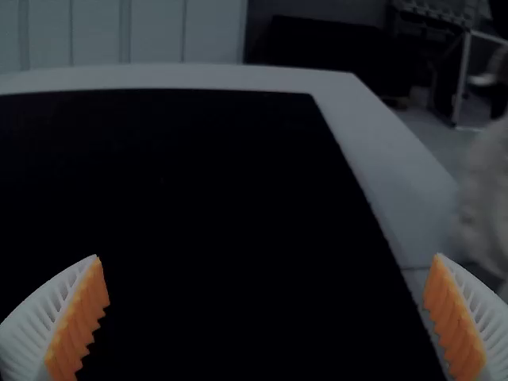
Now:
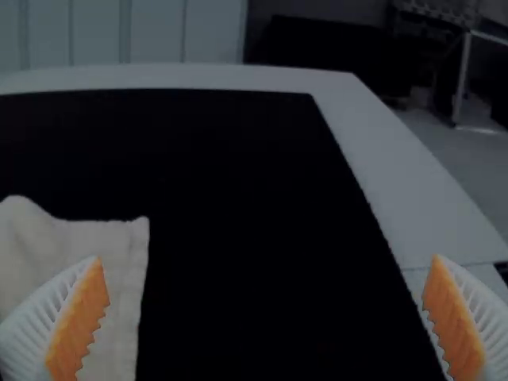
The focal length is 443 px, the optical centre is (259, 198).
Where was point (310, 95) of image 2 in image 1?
[310, 95]
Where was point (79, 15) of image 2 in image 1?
[79, 15]
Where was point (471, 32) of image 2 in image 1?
[471, 32]
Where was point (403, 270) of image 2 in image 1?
[403, 270]
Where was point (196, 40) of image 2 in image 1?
[196, 40]
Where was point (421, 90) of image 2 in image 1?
[420, 90]
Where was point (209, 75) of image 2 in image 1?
[209, 75]
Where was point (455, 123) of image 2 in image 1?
[454, 123]
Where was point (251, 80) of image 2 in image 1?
[251, 80]
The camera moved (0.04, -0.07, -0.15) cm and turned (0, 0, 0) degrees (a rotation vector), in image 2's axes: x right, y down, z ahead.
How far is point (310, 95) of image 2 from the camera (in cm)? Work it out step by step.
In image 1: (310, 95)
Lens distortion: small
With the camera's turn undone = (310, 95) rotated by (0, 0, 0) degrees = (310, 95)
Shift in x = 310 - 310 = 0 px, too small to triangulate
Depth ≈ 86.6 cm
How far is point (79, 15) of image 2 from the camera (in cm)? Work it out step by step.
In image 1: (79, 15)
Lens distortion: too large to triangulate
Depth ≈ 290.5 cm
